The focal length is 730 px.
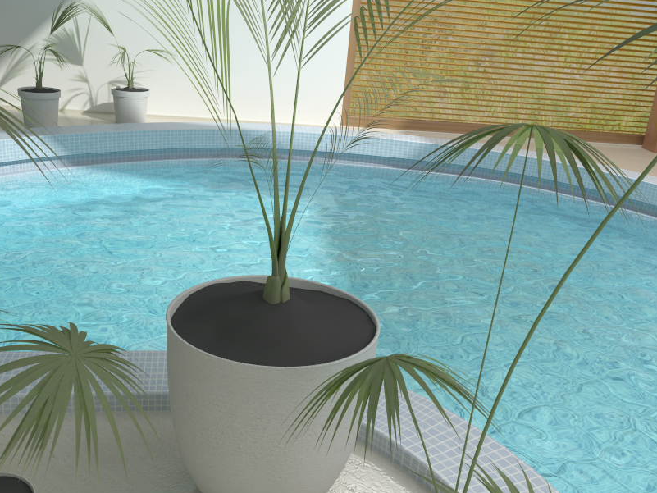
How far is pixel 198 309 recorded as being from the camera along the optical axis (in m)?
2.25

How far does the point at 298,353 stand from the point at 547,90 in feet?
46.3

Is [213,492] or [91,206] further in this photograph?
[91,206]

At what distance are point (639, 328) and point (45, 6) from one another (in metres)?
6.83

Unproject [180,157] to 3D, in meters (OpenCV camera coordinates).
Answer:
(-1.60, -0.96, 7.84)

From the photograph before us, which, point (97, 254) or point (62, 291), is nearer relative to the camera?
point (62, 291)

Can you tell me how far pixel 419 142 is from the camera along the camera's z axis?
815 centimetres

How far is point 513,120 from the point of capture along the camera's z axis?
15.5 metres

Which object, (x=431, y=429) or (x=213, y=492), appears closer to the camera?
(x=213, y=492)

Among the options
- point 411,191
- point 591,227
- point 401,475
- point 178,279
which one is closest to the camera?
point 401,475

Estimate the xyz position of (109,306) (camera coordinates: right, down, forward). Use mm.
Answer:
(-1291, 353, 4264)

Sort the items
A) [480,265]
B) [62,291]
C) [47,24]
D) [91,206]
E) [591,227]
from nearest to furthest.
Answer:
[62,291] → [480,265] → [91,206] → [591,227] → [47,24]

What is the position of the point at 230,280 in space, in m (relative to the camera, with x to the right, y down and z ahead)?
(-0.34, 0.12, 2.51)

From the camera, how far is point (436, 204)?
703 centimetres

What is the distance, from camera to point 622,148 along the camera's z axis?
9.44m

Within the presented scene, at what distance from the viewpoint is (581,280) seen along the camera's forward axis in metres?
5.41

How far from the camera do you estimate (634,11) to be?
9.46 metres

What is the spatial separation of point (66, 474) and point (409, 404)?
1.47m

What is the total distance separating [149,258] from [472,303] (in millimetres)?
2218

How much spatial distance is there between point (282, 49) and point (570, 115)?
8.33 m

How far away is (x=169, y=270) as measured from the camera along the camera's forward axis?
4.87m

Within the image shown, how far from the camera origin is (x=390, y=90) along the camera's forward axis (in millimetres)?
16863

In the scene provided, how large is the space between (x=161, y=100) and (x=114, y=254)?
3.91 m
